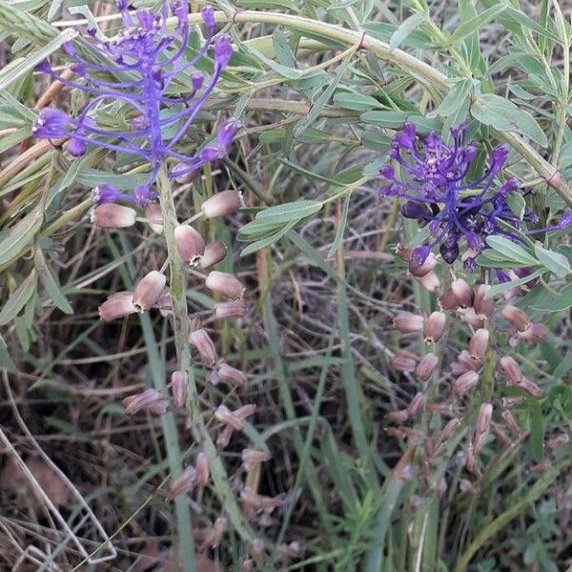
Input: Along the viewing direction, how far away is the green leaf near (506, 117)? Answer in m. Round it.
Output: about 0.23 metres
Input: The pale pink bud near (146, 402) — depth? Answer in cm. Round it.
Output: about 26 centimetres
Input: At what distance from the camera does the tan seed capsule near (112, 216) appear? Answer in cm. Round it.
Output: about 24 centimetres
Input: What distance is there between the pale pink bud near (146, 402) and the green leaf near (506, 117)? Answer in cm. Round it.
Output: about 9 centimetres
